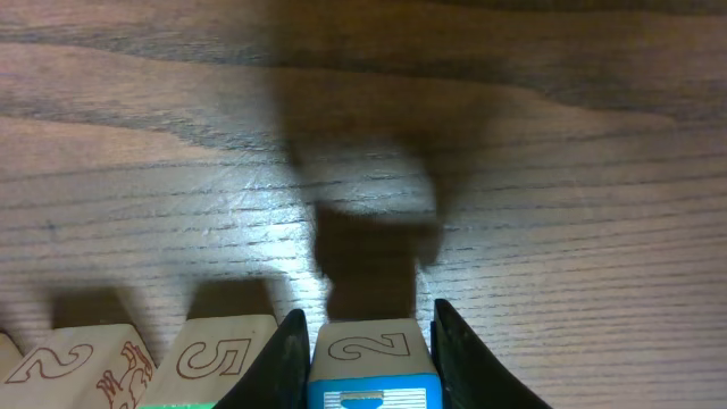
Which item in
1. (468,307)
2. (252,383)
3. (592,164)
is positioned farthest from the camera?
(468,307)

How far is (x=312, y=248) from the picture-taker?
104mm

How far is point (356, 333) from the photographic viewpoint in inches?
3.93

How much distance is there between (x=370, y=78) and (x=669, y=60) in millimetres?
66

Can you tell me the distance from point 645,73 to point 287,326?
0.098 m

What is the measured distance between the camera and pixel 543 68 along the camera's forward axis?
0.082m

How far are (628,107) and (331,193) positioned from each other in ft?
0.243

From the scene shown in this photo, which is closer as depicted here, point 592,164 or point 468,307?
point 592,164

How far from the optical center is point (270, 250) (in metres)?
0.105

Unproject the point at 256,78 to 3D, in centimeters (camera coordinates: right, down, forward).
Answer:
(-2.4, -2.8, 8.4)

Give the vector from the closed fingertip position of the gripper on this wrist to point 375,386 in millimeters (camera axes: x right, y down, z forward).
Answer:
(4, 7, -12)

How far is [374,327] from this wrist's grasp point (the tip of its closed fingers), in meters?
0.008

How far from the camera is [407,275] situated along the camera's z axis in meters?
0.108

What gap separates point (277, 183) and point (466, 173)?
0.048 meters

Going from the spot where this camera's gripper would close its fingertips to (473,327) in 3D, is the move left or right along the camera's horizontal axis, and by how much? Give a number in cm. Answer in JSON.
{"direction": "right", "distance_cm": 3.6}

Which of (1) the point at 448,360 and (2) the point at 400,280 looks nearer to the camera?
(1) the point at 448,360

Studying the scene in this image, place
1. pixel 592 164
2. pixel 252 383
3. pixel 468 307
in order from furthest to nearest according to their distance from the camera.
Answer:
1. pixel 468 307
2. pixel 592 164
3. pixel 252 383

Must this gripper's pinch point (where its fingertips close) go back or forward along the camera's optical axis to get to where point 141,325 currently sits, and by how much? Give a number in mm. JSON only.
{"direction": "forward", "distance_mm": 24}

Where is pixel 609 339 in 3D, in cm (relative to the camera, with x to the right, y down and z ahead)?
(8.1, 4.4, 11.8)

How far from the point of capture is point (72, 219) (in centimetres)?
10.2

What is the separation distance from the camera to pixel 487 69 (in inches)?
3.24

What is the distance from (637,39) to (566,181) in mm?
34

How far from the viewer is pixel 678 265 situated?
0.105 meters

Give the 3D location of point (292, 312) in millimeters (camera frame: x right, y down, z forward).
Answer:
(-16, 27, 90)

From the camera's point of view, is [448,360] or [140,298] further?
[140,298]

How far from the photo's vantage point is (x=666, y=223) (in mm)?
99

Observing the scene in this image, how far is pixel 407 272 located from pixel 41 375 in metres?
0.108
